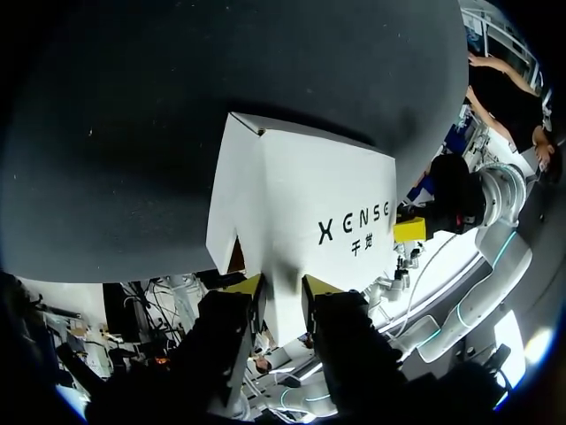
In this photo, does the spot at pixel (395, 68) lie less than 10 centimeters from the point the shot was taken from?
No.
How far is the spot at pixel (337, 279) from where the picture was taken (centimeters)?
15.2 centimeters.
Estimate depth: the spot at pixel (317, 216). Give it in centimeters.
12.1 centimeters.
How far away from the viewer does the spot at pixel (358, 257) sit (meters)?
0.169 meters.
